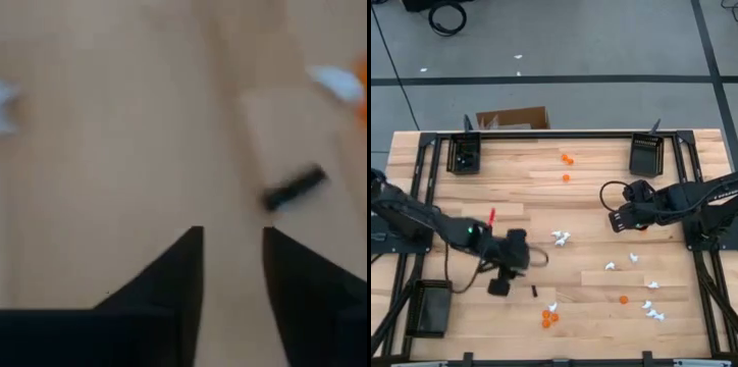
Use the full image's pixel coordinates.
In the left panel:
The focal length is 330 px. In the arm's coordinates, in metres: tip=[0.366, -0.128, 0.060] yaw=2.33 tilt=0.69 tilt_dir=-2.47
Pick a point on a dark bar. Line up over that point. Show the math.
Dark bar: pixel (292, 189)
Where the gripper would land: (219, 264)
Gap right in the image ≈ 0.041 m
Gap up in the image ≈ 0.041 m
Image right, in the arm's axes = (cos(yaw), sin(yaw)) = (cos(2.33), sin(2.33)) = (-0.688, 0.725)
Image up, in the arm's axes = (-sin(yaw), cos(yaw)) = (-0.725, -0.688)
Move = gap right × image right + gap up × image up = 0.041 × (-0.688, 0.725) + 0.041 × (-0.725, -0.688) = (-0.058, 0.002) m
Goal = tip + move = (0.366, -0.128) + (-0.058, 0.002) = (0.308, -0.126) m
Length of the move = √((-0.058)² + 0.002²) = 0.058 m
Lined up before the move (within 0.02 m)? 0.058 ≥ 0.02, so no
